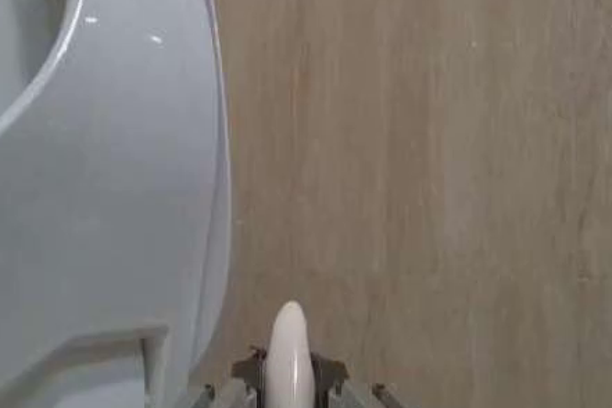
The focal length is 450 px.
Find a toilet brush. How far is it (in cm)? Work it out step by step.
Location: (290, 360)
Edges: (265, 364), (311, 364)
Span in the image = 311 - 265 = 46 px
Real span ≈ 1.9 cm
Distance from the camera = focal length · real span / span in the image = 450 · 1.9 / 46 = 18.6 cm
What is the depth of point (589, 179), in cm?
39.2
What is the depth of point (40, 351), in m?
0.19
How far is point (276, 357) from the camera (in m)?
0.19
